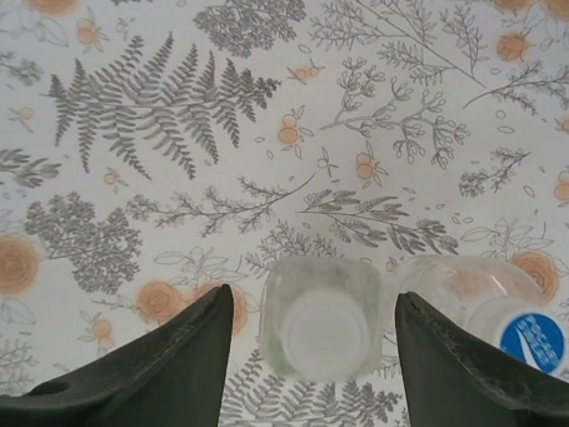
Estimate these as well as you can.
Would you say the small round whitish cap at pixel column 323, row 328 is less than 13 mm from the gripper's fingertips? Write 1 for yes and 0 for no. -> 0
